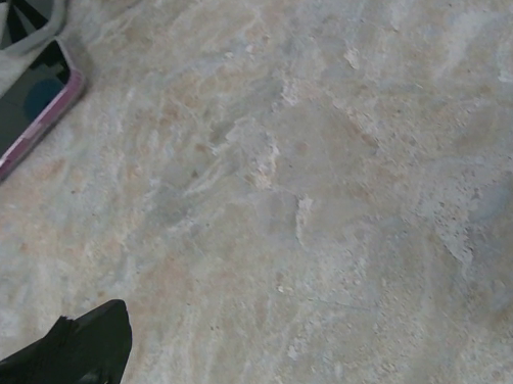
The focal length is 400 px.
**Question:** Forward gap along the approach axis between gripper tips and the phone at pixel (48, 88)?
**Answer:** 238 millimetres

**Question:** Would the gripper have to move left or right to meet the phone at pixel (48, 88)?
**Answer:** Left

